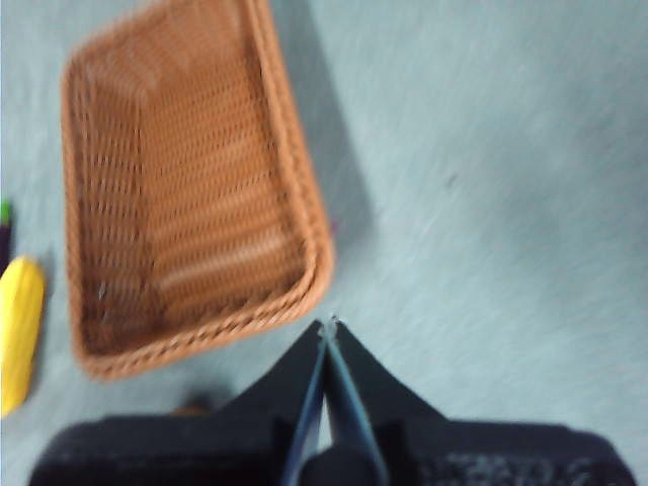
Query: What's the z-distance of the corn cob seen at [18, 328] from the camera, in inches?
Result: Approximately 15.0 inches.
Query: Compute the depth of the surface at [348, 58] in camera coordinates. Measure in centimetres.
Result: Approximately 36.8 centimetres.
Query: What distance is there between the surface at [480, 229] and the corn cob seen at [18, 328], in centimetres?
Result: Approximately 37.4 centimetres.
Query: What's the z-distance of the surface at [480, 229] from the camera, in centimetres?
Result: Approximately 29.5 centimetres.
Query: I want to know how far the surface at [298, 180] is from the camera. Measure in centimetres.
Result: Approximately 28.3 centimetres.
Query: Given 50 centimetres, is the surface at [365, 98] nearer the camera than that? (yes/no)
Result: Yes.
